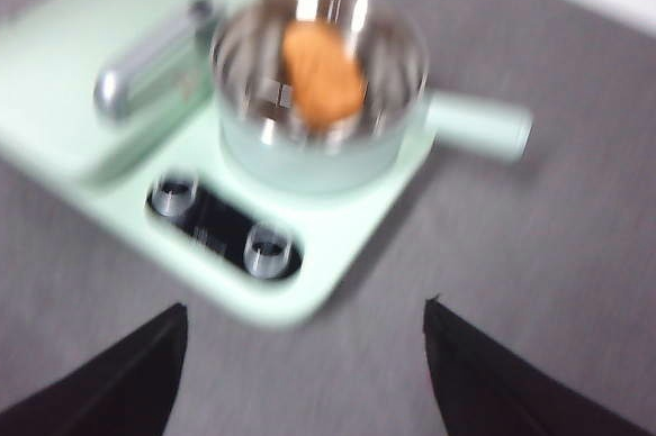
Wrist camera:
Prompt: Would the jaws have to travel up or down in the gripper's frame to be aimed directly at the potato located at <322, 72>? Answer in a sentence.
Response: To aim directly at the potato located at <322, 72>, the end effector must shift, in its own frame, up.

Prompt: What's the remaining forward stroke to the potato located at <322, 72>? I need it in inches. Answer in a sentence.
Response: Measured along the approach axis, the fingertips are short of the potato located at <322, 72> by 10.6 inches.

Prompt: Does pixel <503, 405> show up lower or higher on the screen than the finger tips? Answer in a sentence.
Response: Pixel <503, 405> is lower in the picture.

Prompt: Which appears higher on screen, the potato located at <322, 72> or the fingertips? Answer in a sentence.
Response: The potato located at <322, 72> is higher in the camera image.

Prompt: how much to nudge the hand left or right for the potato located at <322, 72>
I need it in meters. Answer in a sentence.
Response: The lateral offset of the potato located at <322, 72> from the gripper fingertips is 0.012 meters right.

